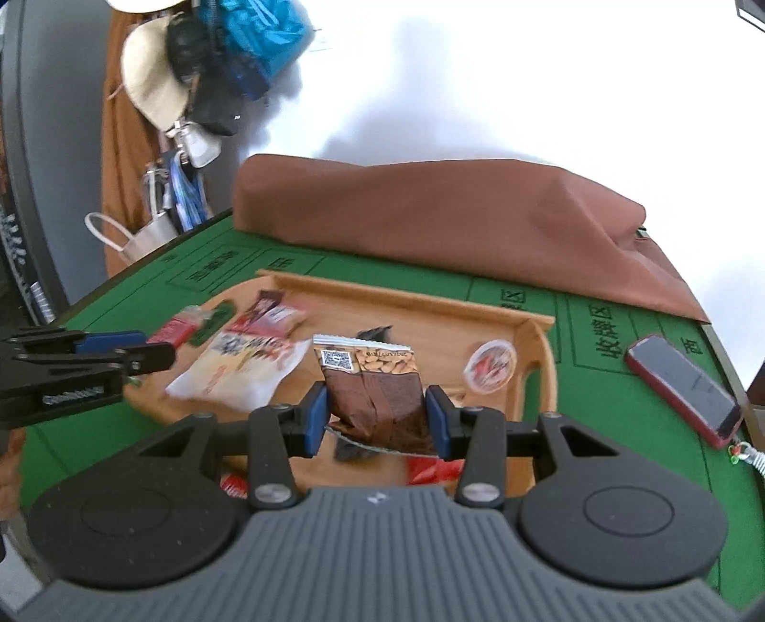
Ignore everything else; how wide is the small round cup at (490, 366), in millimetres? Roughly is fine.
53 mm
The white snack bag at (244, 366) or the brown almond packet at (378, 390), farther from camera?
the white snack bag
Taking depth into account, what's the distance between the white snack bag at (244, 366) and the brown almond packet at (378, 390), in millimetres? Roughly is fine.
195 mm
